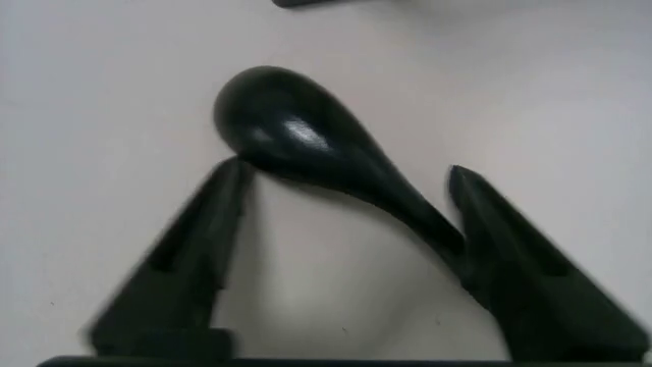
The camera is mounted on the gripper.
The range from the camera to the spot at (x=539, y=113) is 6 in.
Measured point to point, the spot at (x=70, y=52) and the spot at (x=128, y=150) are 2 in apart.
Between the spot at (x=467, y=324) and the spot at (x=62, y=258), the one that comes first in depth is the spot at (x=62, y=258).
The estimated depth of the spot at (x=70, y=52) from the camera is 6 in.
